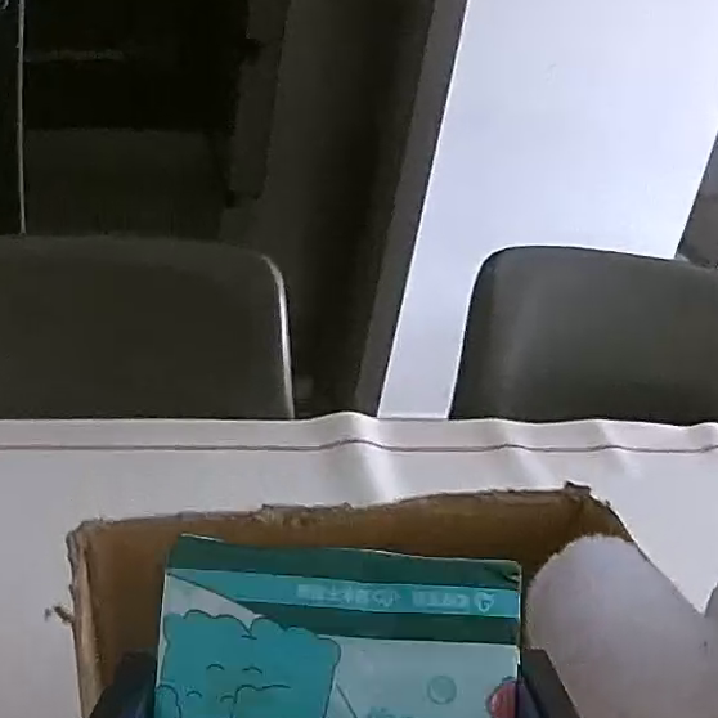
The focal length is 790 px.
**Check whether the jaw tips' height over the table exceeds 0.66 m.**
no

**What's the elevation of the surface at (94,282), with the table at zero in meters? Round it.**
about 0.09 m

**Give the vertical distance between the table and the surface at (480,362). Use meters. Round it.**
about 0.02 m

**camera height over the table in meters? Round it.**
about 0.38 m

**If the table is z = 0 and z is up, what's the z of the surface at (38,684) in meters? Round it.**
about 0.00 m

